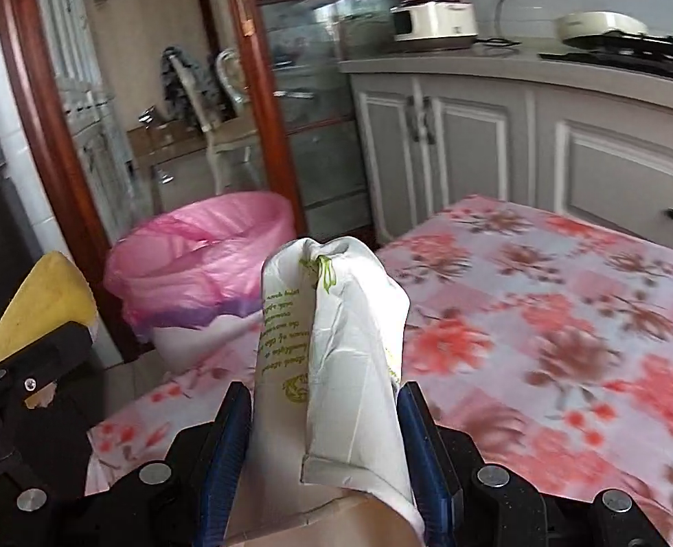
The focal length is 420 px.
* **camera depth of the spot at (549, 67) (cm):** 59.5
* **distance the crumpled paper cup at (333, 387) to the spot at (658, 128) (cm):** 65.5
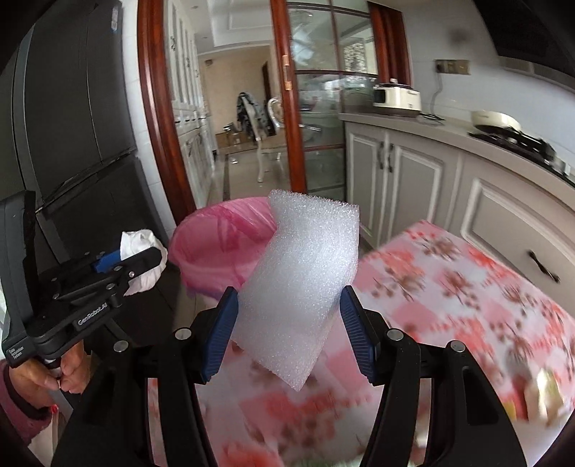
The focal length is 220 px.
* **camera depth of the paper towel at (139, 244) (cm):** 16.9
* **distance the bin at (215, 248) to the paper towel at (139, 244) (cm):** 30.1
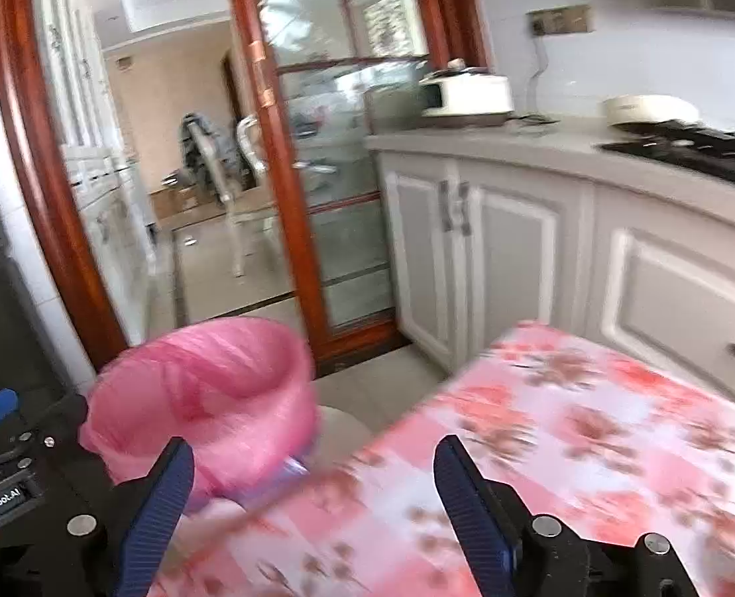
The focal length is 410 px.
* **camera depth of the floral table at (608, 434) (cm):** 32.0
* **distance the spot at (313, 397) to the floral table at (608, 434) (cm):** 28.5
